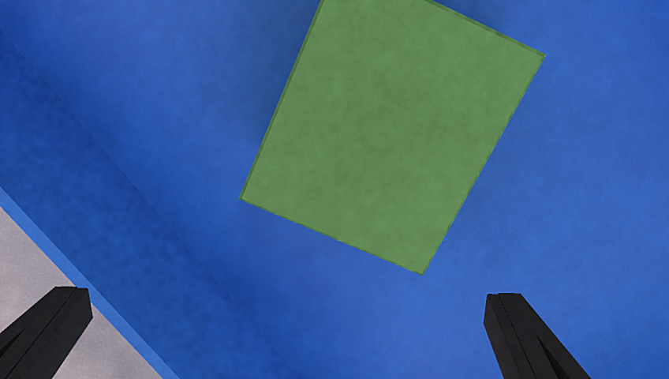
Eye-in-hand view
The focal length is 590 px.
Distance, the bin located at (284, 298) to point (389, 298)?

about 36 millimetres

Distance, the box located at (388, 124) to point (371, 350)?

about 101 millimetres

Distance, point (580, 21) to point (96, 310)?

about 185 millimetres

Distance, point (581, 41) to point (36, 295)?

about 199 millimetres

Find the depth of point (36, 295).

about 211 millimetres

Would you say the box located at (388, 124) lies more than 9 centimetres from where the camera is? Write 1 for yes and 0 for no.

1

